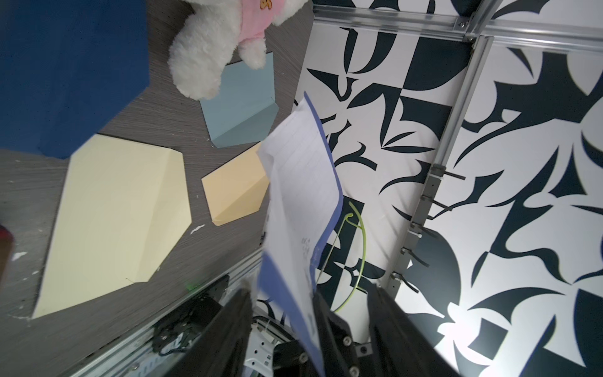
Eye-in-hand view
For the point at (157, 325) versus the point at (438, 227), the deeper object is the point at (438, 227).
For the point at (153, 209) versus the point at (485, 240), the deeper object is the point at (485, 240).
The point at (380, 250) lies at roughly 64 centimeters from the camera.
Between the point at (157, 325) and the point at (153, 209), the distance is 25 centimeters.
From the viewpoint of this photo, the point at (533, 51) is 49 centimeters away.
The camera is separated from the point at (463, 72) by 54 centimeters.
